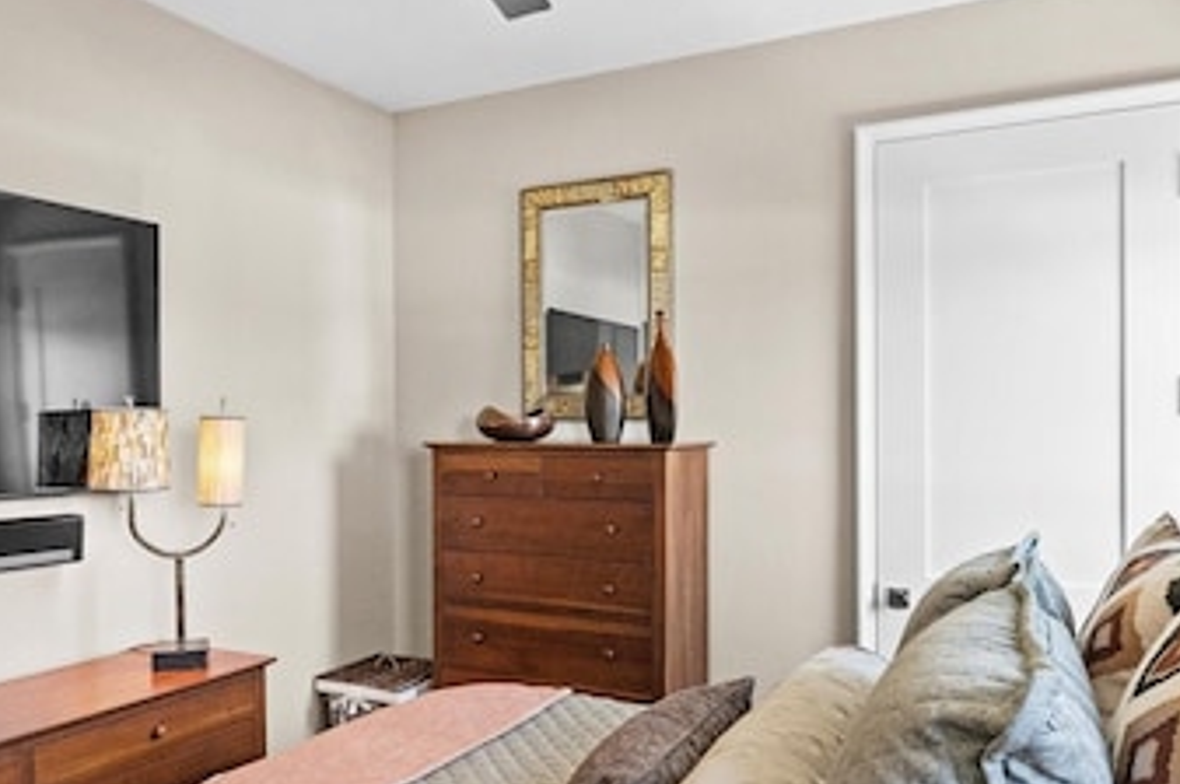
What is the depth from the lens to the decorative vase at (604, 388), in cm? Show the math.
Edges: (604, 344), (604, 444)
Physical size across the line of sight ≈ 33.2 cm
Size in the image = 444 - 344 = 100 px
Focal length ≈ 1060 px
Depth = focal length * physical size / size in the image = 1060 * 33.2 / 100 = 351.9 cm
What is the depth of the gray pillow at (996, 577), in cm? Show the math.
Edges: (901, 633), (1075, 622)
Physical size across the line of sight ≈ 27.6 cm
Size in the image = sqrt((1075 - 901)^2 + (633 - 622)^2) = 174 px
Depth = focal length * physical size / size in the image = 1060 * 27.6 / 174 = 168.1 cm
